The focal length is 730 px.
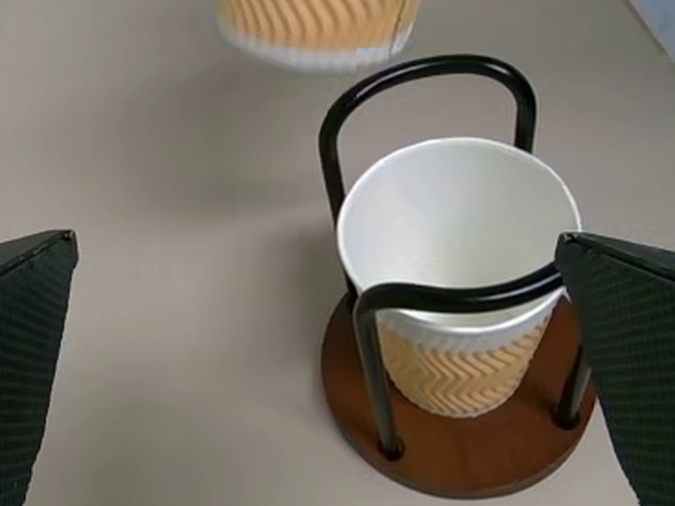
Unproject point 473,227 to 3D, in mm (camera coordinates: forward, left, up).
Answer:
(259, -46, 10)

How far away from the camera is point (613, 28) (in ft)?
1.315

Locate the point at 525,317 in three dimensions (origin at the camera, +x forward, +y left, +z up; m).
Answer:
(0.209, -0.051, -0.017)

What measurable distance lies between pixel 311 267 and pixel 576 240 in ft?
0.761

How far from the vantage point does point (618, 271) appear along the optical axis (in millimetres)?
93

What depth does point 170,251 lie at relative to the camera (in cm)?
34.6

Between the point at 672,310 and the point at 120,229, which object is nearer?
the point at 672,310

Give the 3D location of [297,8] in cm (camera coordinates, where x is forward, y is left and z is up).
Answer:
(18.8, 1.1, 6.5)

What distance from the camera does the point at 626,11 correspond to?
0.407m

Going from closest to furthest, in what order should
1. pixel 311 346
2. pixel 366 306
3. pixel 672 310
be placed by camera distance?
pixel 672 310 < pixel 366 306 < pixel 311 346

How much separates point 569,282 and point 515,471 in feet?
0.577

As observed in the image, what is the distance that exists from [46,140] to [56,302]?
1.122 ft

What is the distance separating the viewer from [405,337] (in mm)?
227

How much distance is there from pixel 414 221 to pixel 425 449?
0.084 metres

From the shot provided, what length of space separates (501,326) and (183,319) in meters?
0.163

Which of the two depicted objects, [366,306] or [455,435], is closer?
[366,306]

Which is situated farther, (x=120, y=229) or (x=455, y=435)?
(x=120, y=229)

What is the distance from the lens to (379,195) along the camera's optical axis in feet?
0.793

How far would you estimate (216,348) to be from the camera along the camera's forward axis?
0.318m

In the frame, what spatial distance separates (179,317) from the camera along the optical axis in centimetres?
32.7

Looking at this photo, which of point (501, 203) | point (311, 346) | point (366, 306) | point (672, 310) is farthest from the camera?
point (311, 346)

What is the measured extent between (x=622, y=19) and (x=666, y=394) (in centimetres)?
37.0

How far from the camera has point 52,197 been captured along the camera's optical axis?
37.5 centimetres
